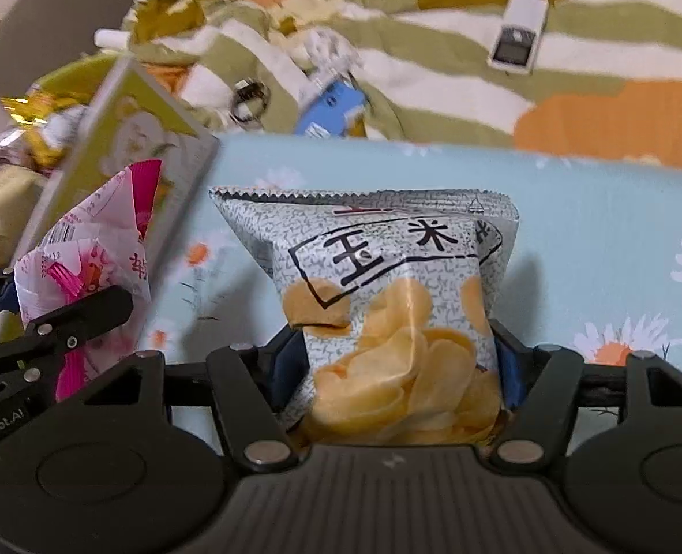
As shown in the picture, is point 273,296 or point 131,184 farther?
point 273,296

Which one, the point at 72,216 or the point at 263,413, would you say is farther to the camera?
the point at 72,216

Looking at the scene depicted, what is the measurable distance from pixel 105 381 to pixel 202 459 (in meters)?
0.036

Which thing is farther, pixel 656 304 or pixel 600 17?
pixel 600 17

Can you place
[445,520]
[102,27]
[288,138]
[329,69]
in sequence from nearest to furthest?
[445,520] < [288,138] < [329,69] < [102,27]

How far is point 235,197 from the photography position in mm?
133

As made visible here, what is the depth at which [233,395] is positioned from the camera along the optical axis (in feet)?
0.262

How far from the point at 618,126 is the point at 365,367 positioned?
410 mm

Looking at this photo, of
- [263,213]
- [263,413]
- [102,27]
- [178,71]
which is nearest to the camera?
[263,413]

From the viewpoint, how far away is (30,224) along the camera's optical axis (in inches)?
9.01

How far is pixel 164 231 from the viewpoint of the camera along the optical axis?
336mm

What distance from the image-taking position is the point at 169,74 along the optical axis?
0.774 metres

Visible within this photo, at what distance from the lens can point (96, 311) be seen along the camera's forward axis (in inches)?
6.43

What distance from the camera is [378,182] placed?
10.67 inches

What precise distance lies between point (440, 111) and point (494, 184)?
0.285 meters

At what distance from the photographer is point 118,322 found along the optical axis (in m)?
0.173

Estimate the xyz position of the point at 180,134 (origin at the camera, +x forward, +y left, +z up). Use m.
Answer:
(0.320, 0.134, 0.111)

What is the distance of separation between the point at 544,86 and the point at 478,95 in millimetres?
82

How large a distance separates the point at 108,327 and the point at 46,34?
1256mm

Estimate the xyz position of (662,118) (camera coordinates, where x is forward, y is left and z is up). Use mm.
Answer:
(325, -325, 154)

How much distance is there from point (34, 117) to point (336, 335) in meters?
0.274

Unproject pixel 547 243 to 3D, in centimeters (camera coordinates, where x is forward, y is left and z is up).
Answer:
(20.9, -10.9, 1.6)

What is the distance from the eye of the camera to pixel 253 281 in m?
0.290
